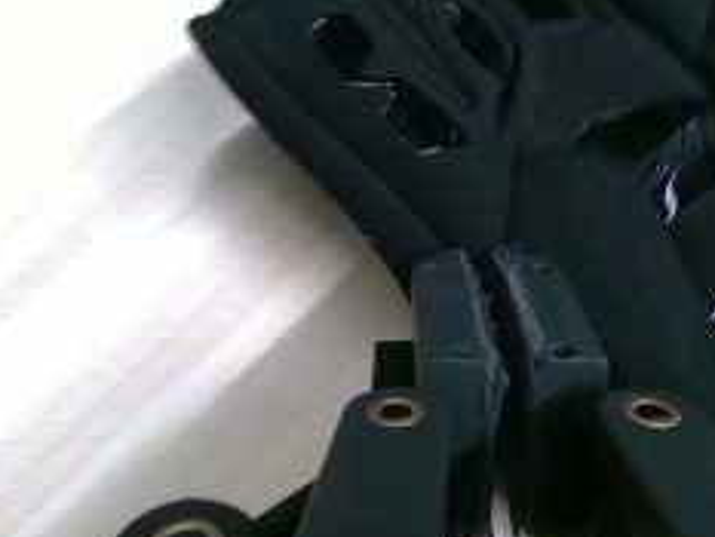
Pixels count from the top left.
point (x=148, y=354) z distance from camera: 4 in.
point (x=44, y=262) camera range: 5 in.
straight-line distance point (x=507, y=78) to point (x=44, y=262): 4 in.
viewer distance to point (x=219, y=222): 5 in.
